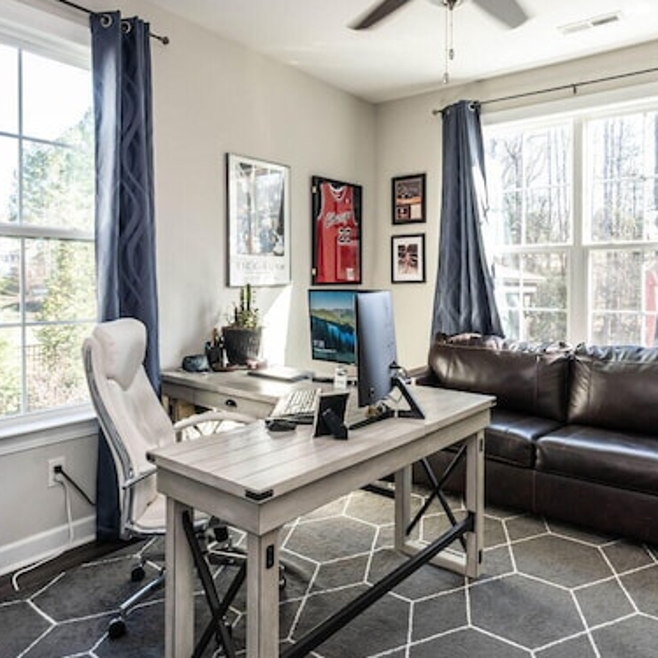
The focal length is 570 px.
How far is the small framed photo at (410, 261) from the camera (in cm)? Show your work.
Edge pixels: (409, 233), (409, 283)
True span ≈ 40.3 cm
Span in pixels = 283 − 233 = 50 px
Depth = focal length × true span / span in pixels = 570 × 40.3 / 50 = 459.4 cm
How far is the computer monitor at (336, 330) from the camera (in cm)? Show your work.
Edge pixels: (334, 288), (334, 363)
True span ≈ 29.9 cm
Span in pixels = 363 − 288 = 75 px
Depth = focal length × true span / span in pixels = 570 × 29.9 / 75 = 227.2 cm
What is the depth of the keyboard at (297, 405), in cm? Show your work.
Edge pixels: (269, 414), (316, 414)
True span ≈ 17.9 cm
Span in pixels = 316 − 269 = 47 px
Depth = focal length × true span / span in pixels = 570 × 17.9 / 47 = 217.1 cm
